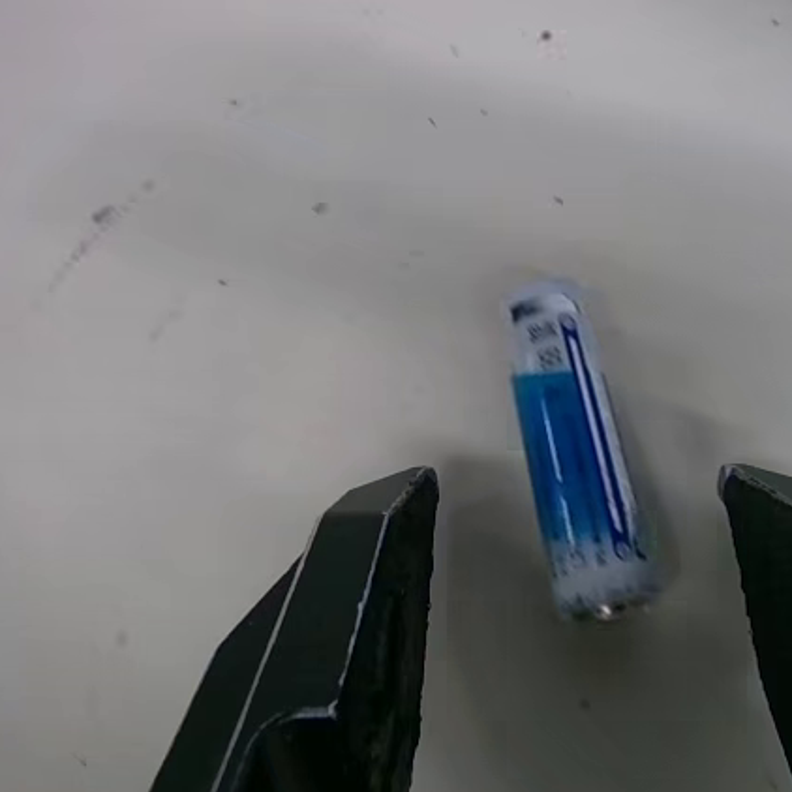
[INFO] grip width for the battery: 1.4 cm.
